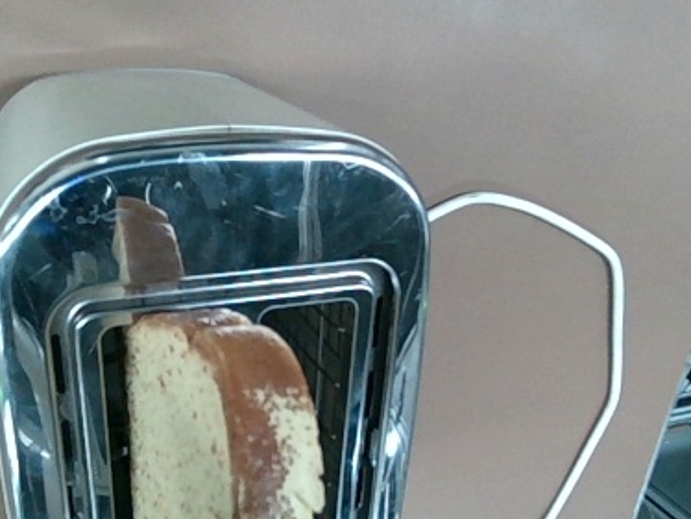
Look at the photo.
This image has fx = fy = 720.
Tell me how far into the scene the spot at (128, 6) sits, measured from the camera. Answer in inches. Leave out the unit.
14
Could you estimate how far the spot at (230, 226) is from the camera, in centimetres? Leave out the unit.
22
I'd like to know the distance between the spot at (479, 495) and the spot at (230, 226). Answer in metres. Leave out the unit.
0.46
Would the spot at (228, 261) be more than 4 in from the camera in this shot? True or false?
true
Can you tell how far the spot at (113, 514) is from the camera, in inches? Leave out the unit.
10
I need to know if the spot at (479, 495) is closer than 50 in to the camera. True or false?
true
